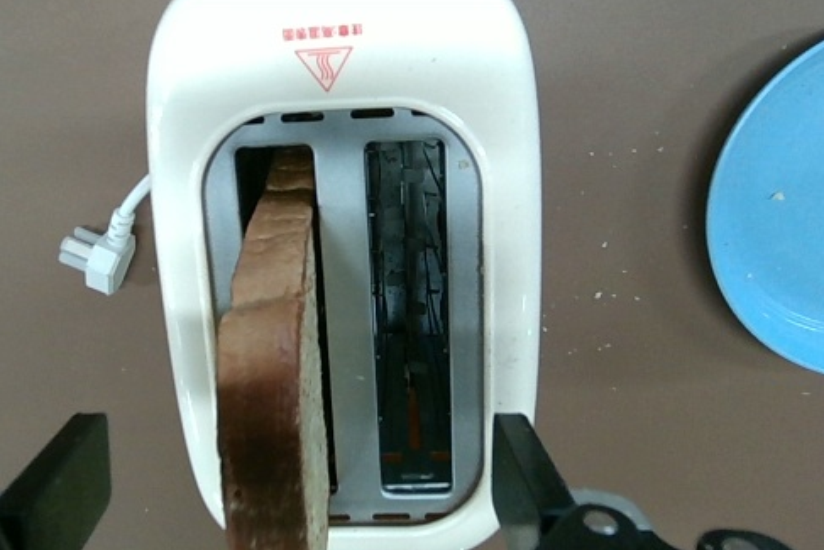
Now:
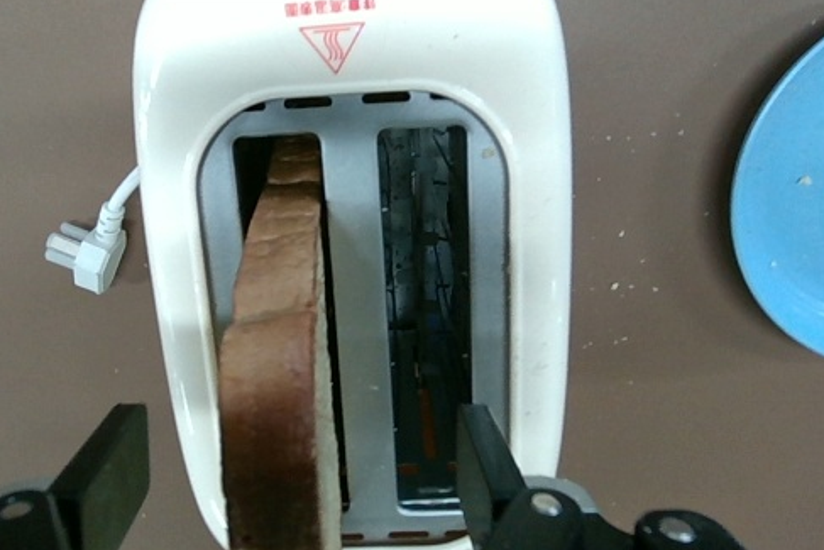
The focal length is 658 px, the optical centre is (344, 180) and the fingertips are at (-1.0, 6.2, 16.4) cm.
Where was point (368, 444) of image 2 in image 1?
[354, 431]
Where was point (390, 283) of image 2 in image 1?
[381, 287]
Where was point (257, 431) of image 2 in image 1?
[248, 400]
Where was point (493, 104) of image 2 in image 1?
[467, 120]
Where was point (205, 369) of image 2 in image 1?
[206, 357]
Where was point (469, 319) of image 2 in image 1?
[447, 315]
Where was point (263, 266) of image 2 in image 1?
[258, 261]
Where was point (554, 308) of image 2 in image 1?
[523, 307]
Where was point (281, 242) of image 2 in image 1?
[275, 241]
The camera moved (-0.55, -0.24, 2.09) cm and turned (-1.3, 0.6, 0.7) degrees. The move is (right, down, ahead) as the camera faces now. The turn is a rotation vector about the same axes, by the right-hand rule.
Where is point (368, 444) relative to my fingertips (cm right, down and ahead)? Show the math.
Same point in image 1: (354, 431)
Lens distortion: small
With the camera's turn undone = (354, 431) rotated by (1.3, -0.6, -0.7) degrees = (350, 414)
Disparity in y = 414 - 444 = -30 px
Pixels from centre = 414 - 180 = 234 px
Depth = (focal length × move down - pixels from centre × move ahead) / disparity = (658 × (-0.24) - 234 × 2.09) / (-30) = (-157.92 - 489.06) / (-30) = -646.98 / (-30) = 21.6 cm
Right of the camera = (x - centre x) × depth / focal length = (368 - 344) × 21.6 / 658 = 0.8 cm
Down from the camera = (y - centre y) × depth / focal length = (444 - 180) × 21.6 / 658 = 8.7 cm
From the fingertips = (right, down, depth) - fingertips = (0.8, 8.7, 21.6) - (-1.0, 6.2, 16.4) = (1.8, 2.5, 5.2) cm
If I closed now, would that point be between the fingertips? no
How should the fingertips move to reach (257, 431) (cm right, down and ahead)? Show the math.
Same point in image 1: (248, 400)
Lens distortion: small
With the camera's turn undone = (248, 400) rotated by (1.3, -0.6, -0.7) degrees = (244, 385)
Disparity in y = 385 - 431 = -46 px
Pixels from centre = 385 - 180 = 205 px
Depth = (focal length × move down - pixels from centre × move ahead) / disparity = (658 × (-0.24) - 205 × 2.09) / (-46) = (-157.92 - 428.45) / (-46) = -586.37 / (-46) = 12.7 cm
Right of the camera = (x - centre x) × depth / focal length = (257 - 344) × 12.7 / 658 = -1.7 cm
Down from the camera = (y - centre y) × depth / focal length = (431 - 180) × 12.7 / 658 = 4.8 cm
From the fingertips = (right, down, depth) - fingertips = (-1.7, 4.8, 12.7) - (-1.0, 6.2, 16.4) = (-0.7, -1.4, -3.7) cm
If I closed now, would that point be between the fingertips? maybe
